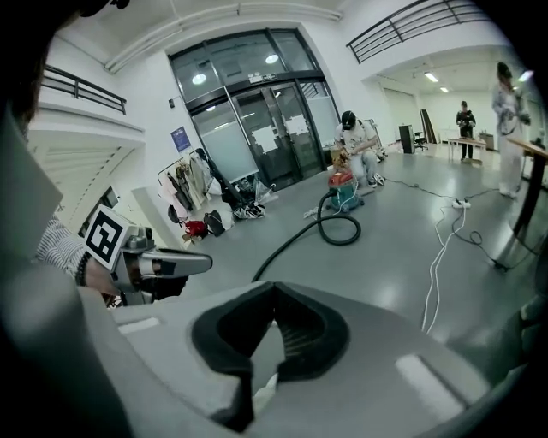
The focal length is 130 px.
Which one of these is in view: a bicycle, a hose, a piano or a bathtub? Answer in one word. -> Hose
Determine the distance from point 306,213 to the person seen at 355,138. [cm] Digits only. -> 130
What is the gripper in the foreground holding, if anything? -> Nothing that can be seen
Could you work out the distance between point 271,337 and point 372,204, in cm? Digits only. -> 161
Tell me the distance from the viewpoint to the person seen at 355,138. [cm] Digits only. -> 147
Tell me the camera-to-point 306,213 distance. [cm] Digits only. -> 164
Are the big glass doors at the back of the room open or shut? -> The glass doors look shut.
